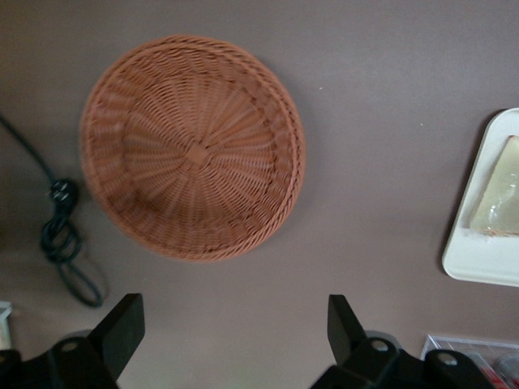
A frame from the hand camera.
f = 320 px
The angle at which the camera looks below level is 73°.
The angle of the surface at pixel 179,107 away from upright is 87°.
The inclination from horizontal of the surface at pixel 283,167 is 59°.
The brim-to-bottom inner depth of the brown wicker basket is 4.4 centimetres.
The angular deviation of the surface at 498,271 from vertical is 89°.
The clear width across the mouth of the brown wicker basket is 27.3 centimetres.
